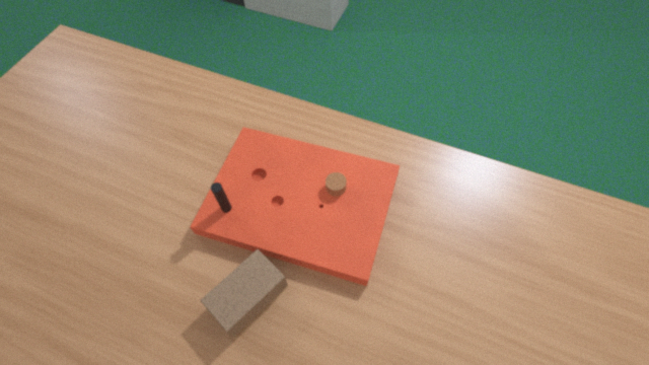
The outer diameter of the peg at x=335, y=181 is 1in.
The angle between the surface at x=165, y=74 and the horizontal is 0°.
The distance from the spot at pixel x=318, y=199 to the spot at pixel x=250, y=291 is 5in.
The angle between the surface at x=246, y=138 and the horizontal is 0°.
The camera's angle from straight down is 31°.
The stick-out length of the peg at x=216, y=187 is 2in.
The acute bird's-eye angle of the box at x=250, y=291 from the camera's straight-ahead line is 48°.
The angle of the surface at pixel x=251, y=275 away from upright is 90°.
